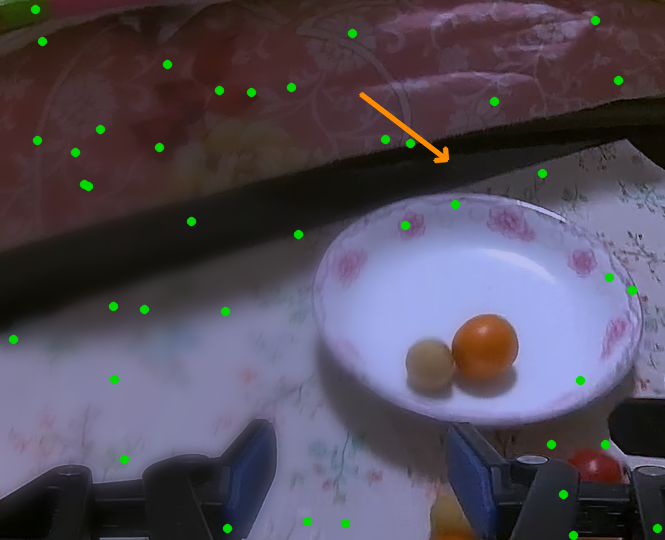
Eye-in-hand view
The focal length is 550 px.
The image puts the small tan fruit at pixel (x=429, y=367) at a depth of 26 cm.
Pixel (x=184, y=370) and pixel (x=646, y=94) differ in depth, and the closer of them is pixel (x=184, y=370).
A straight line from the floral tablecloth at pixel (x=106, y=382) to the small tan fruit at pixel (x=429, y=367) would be 18 cm long.
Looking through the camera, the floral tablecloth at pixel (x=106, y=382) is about 30 cm away.
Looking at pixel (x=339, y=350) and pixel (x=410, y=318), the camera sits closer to pixel (x=339, y=350).
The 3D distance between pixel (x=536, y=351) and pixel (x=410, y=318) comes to 7 cm.
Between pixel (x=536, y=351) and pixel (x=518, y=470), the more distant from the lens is pixel (x=536, y=351).
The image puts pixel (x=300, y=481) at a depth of 24 cm.
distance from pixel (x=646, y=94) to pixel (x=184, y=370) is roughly 42 cm
